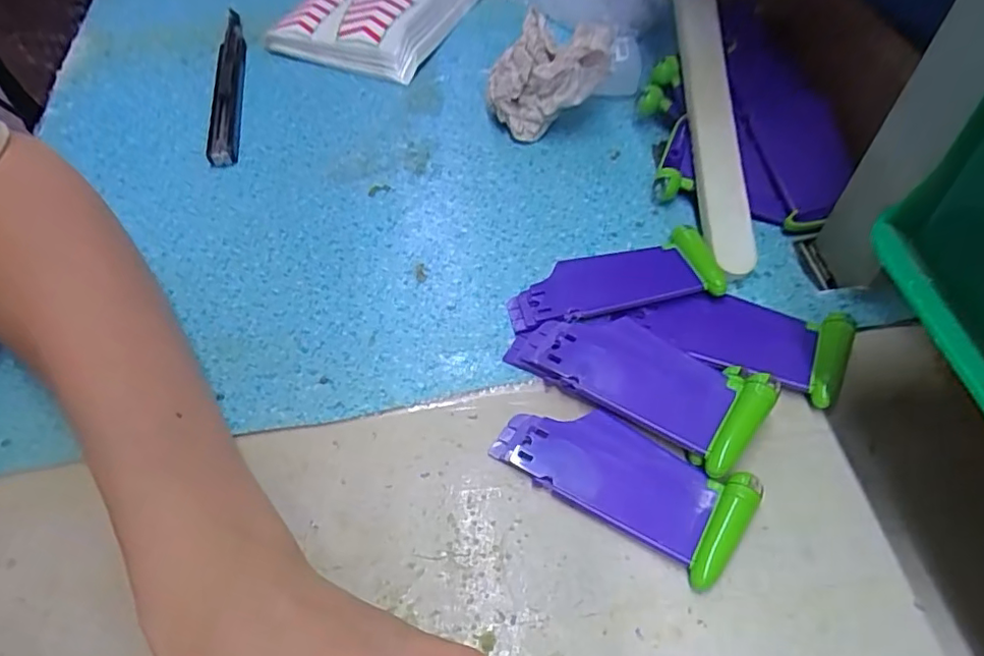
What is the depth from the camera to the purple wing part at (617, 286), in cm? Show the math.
Edges: (507, 307), (720, 268)
True span across the line of sight ≈ 9.5 cm
Span in pixels = √((720 - 507)² + (307 - 268)²) = 217 px
Focal length ≈ 590 px
Depth = focal length × true span / span in pixels = 590 × 9.5 / 217 = 25.8 cm
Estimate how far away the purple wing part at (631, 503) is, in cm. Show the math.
Edges: (512, 417), (731, 559)
True span across the line of sight ≈ 9.6 cm
Span in pixels = √((731 - 512)² + (559 - 417)²) = 261 px
Depth = focal length × true span / span in pixels = 590 × 9.6 / 261 = 21.7 cm
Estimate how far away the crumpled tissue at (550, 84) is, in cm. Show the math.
Edges: (592, 24), (518, 142)
True span across the line of sight ≈ 7.2 cm
Span in pixels = √((592 - 518)² + (142 - 24)²) = 139 px
Depth = focal length × true span / span in pixels = 590 × 7.2 / 139 = 30.6 cm
